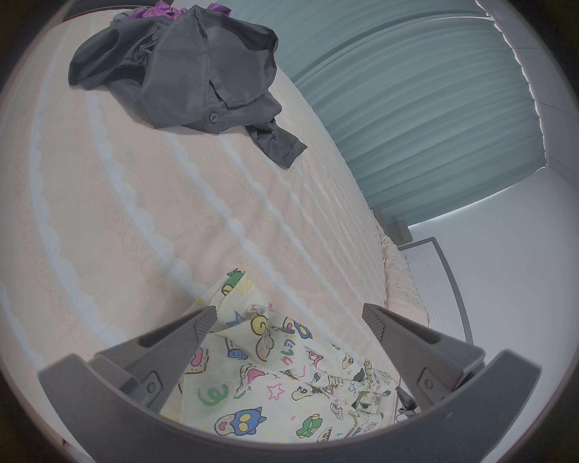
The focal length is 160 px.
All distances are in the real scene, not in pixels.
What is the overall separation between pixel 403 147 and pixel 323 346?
1.54 m

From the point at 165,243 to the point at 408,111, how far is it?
5.349 ft

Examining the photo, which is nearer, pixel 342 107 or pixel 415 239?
pixel 342 107

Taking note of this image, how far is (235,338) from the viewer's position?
4.12 inches

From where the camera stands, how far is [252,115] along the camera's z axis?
0.22 meters

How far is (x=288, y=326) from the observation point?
166 mm

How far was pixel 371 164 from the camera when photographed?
1.24m

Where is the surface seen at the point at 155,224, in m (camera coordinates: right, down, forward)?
(-0.116, -0.006, 0.111)

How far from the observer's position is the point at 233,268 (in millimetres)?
157

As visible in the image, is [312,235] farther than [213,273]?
Yes

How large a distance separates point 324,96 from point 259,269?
147.0cm

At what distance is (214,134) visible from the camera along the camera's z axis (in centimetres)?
19.4

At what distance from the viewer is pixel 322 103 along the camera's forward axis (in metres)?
1.06

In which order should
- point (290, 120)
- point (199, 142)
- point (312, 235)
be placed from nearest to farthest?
point (199, 142) → point (312, 235) → point (290, 120)

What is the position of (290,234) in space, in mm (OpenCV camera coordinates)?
(3, 5, 250)

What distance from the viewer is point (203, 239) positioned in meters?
0.14

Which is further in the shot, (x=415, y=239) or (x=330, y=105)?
(x=415, y=239)

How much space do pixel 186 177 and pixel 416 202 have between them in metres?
1.81

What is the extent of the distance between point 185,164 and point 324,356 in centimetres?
33.1

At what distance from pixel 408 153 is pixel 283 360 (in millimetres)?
1612

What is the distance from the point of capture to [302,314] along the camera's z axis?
0.21m

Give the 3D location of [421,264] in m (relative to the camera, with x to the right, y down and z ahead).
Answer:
(1.057, 0.264, 1.004)

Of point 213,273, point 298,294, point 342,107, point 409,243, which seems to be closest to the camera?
point 213,273
